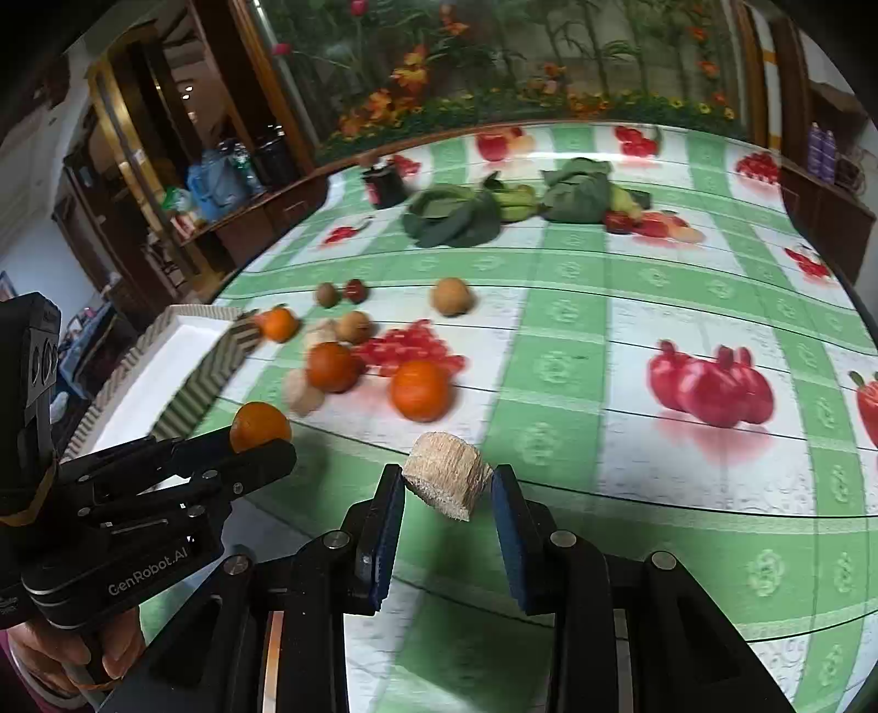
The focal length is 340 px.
Hey, how would you shift the small brown round fruit at (452, 298) so it ends up where the brighter orange at (257, 424) is? Use the camera's left/right, up/down and forward/back. Answer in inches. No need to be exact.
left: 4 in / down: 3 in / back: 3 in
With the gripper fingers opening to 1.7 in, is the small brown round fruit at (452, 298) too wide to fit between them?
no
